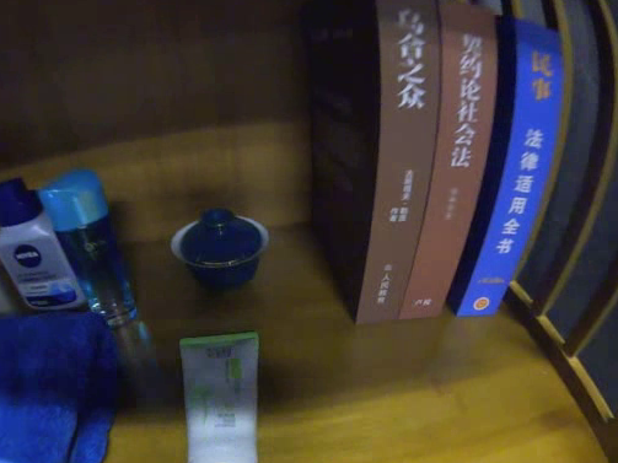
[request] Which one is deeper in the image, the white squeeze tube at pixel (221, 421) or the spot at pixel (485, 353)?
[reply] The farther one is the spot at pixel (485, 353).
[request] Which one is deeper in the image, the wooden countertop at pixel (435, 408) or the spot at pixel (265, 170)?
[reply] The farther one is the spot at pixel (265, 170).
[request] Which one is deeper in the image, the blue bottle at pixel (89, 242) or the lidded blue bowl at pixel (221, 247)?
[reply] The farther one is the lidded blue bowl.
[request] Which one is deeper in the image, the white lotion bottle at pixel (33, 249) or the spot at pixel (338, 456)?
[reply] The farther one is the white lotion bottle at pixel (33, 249).
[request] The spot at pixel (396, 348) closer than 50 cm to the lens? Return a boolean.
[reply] True
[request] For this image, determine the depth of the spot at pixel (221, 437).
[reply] About 0.17 m.
